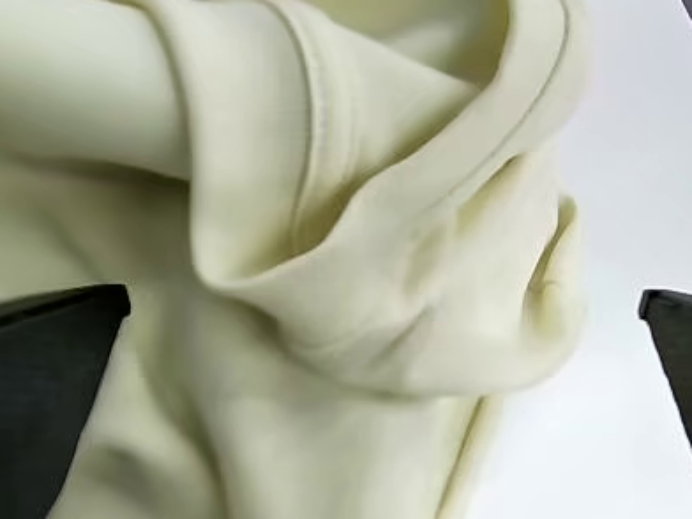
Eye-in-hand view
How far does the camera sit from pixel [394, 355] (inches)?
4.0
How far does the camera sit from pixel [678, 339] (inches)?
3.3
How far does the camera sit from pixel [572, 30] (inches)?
3.6
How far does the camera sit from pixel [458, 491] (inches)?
5.5
